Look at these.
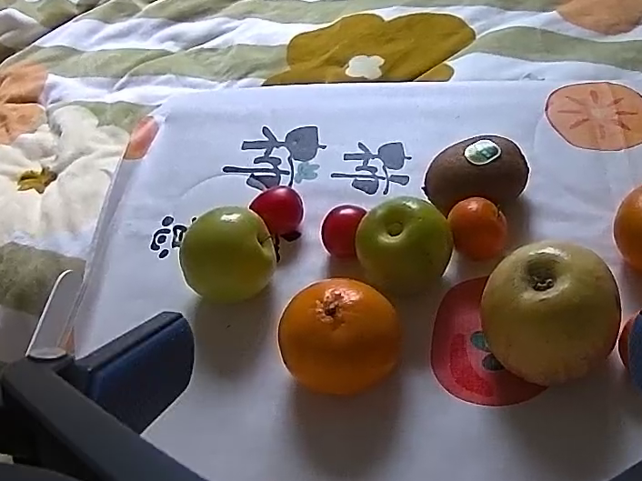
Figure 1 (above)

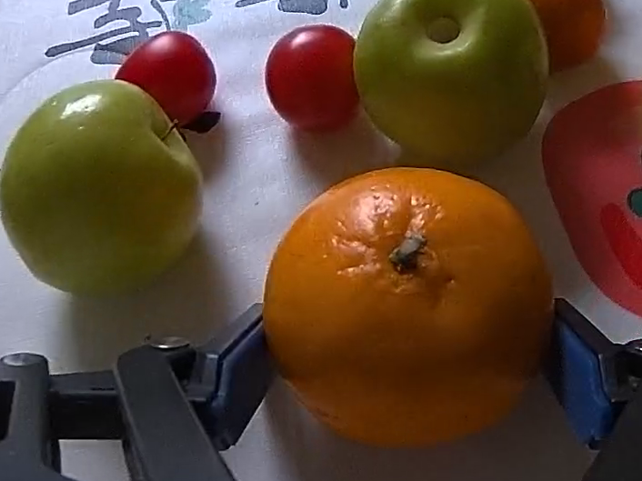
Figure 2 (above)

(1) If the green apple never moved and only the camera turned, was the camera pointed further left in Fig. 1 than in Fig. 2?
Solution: Yes
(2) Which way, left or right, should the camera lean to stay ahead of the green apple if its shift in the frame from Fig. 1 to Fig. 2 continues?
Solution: Left
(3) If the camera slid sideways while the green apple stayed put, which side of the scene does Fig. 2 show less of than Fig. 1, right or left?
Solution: Left
